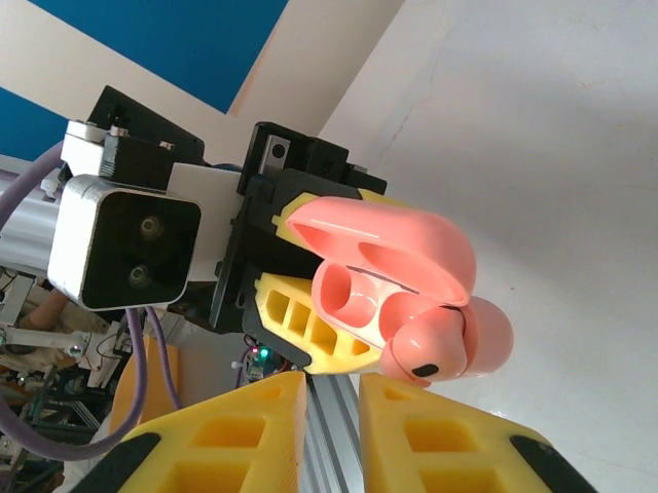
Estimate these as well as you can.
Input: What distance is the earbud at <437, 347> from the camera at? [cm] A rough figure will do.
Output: 9
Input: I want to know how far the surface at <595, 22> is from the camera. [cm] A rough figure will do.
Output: 30
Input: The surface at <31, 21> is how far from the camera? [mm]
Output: 527
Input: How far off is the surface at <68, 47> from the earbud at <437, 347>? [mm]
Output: 668
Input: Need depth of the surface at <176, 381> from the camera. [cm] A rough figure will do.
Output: 71
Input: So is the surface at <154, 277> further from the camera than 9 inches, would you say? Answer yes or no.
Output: no
